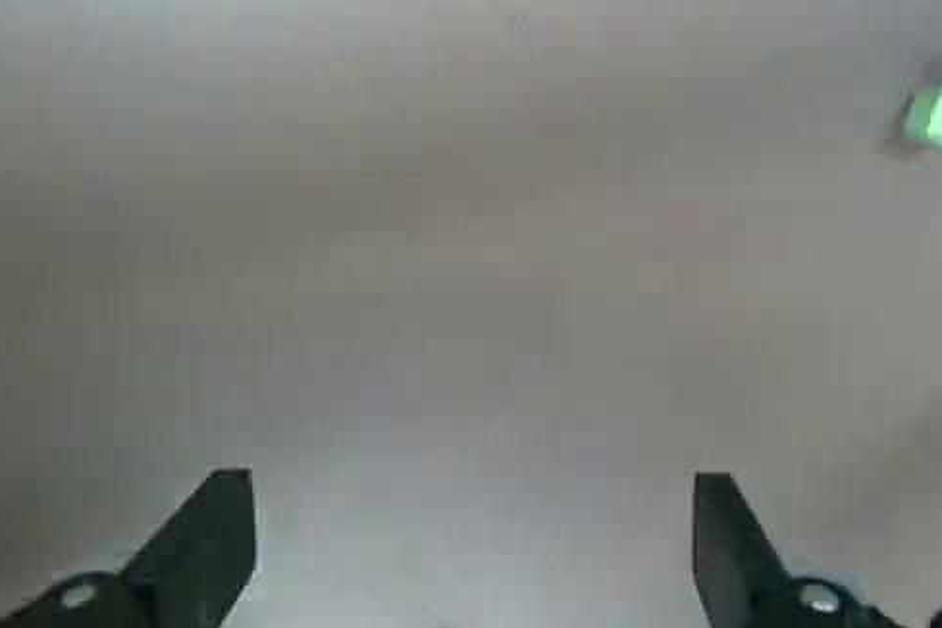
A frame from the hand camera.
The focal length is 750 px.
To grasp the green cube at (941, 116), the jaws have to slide right.
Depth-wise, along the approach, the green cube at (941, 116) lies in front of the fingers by 23.6 cm.
